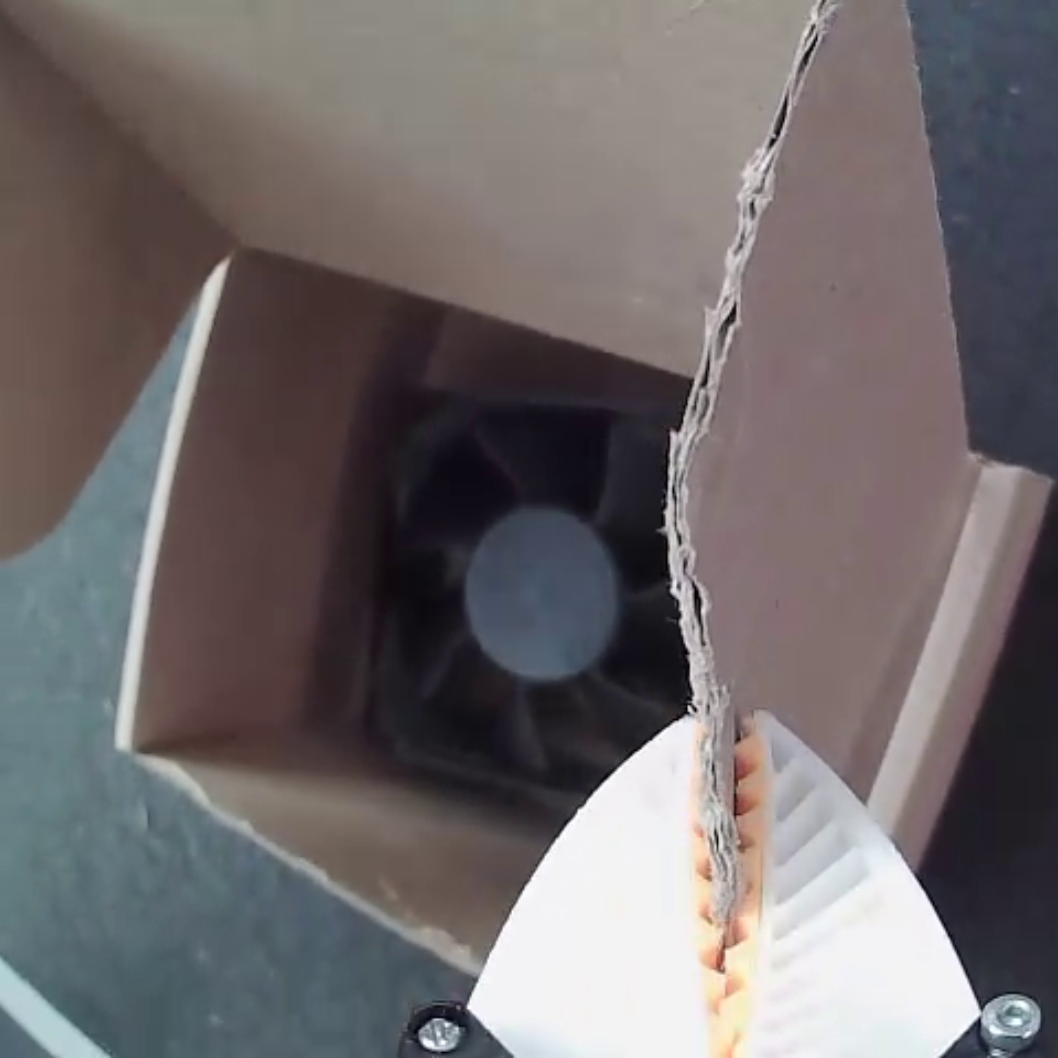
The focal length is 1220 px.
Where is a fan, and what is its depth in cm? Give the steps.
Pixel: (530, 594)
Opposite edges: (521, 795), (549, 402)
Size in the image = √((549 - 521)² + (795 - 402)²) = 394 px
Actual size ≈ 10.2 cm
Depth = focal length × actual size / size in the image = 1220 × 10.2 / 394 = 31.6 cm
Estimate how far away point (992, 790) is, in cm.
27.6
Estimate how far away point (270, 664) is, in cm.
30.1
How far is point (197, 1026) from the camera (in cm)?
37.0
